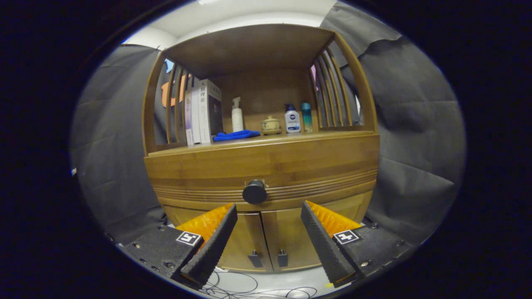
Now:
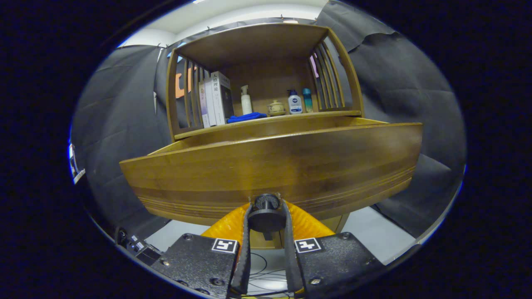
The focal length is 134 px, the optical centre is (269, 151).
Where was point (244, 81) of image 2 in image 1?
[236, 92]
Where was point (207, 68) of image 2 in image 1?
[197, 75]
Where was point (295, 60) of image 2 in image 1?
[295, 70]
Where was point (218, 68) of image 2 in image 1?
[209, 76]
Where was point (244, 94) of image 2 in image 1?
[236, 107]
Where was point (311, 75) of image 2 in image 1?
[311, 88]
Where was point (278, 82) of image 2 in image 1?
[275, 95]
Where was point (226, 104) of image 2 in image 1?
[213, 119]
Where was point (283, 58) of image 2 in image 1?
[281, 68]
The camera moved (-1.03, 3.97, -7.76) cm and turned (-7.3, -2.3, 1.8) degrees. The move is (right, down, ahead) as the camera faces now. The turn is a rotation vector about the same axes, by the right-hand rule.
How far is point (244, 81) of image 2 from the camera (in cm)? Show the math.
Match in image 1: (236, 92)
Lens distortion: too large to triangulate
Depth by eye: about 57.5 cm
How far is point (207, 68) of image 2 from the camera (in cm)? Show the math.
Match in image 1: (197, 75)
Lens distortion: too large to triangulate
Depth by eye: about 49.5 cm
